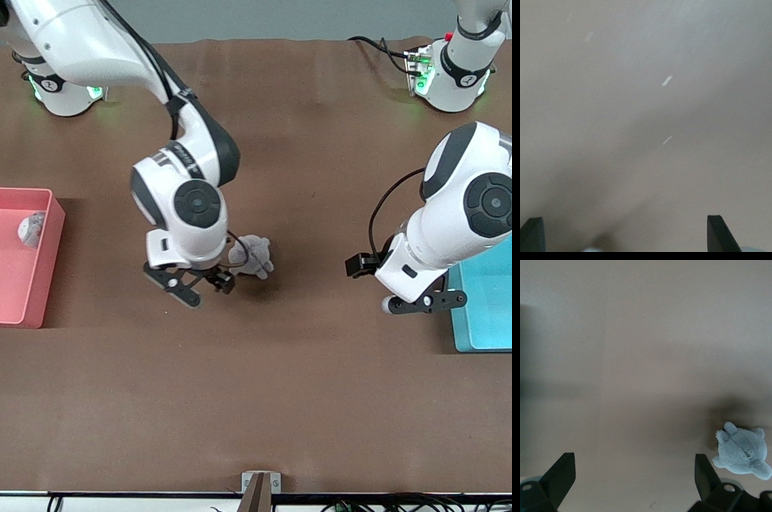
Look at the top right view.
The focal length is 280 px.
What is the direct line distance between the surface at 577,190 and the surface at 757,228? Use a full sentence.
The segment joining the surface at 577,190 and the surface at 757,228 has a length of 190 mm.
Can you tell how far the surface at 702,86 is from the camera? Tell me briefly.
The surface at 702,86 sits 273 mm from the camera.
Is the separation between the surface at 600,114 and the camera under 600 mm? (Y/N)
Y.
